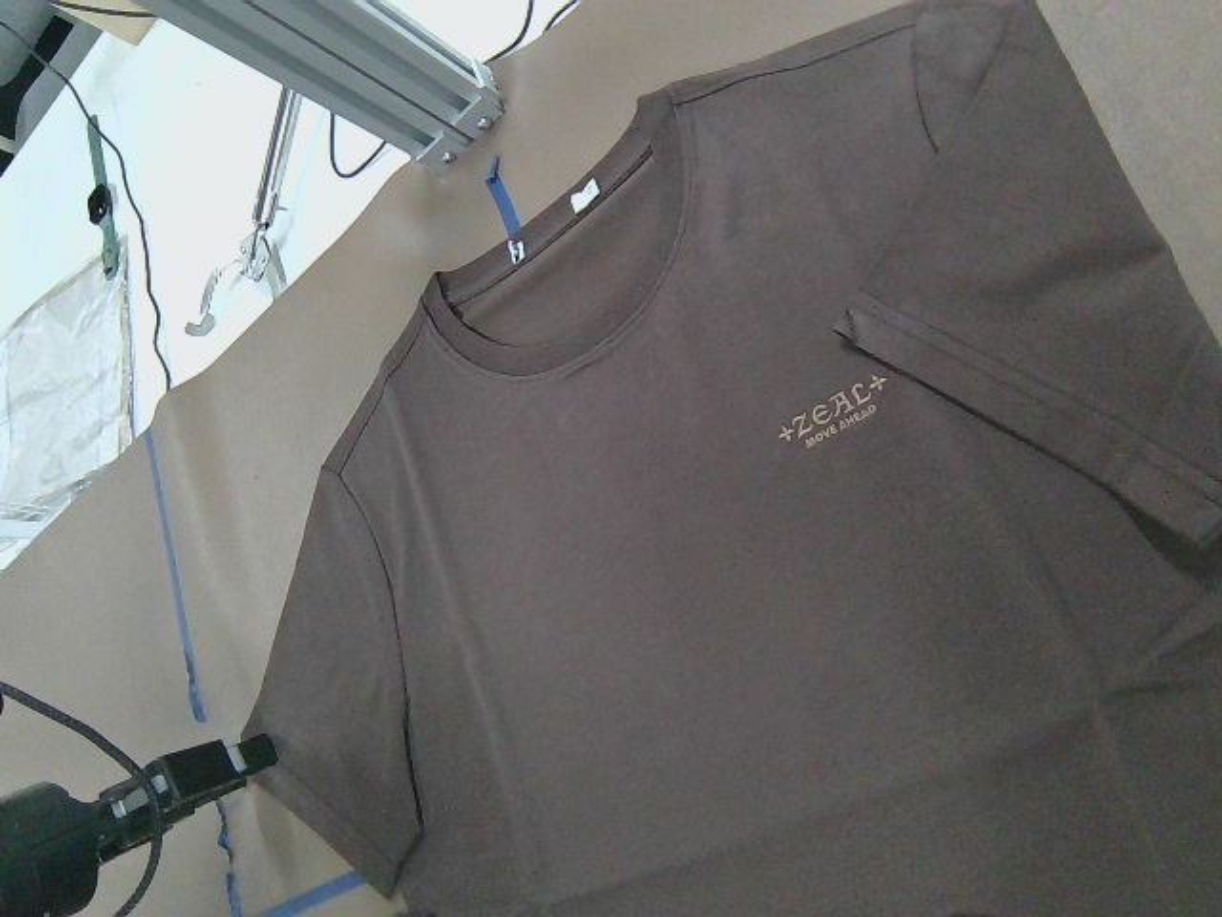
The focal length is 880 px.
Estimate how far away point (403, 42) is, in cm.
47.7
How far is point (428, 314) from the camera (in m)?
0.561
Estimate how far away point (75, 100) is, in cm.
118.2
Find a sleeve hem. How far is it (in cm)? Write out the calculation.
Location: (1156, 478)
Edge pixels: (1023, 439), (1053, 388)
Size in pixels = √((1053 - 1023)² + (439 - 388)²) = 59 px
Actual size ≈ 2.3 cm
Depth = focal length · actual size / size in pixels = 880 · 2.3 / 59 = 34.3 cm
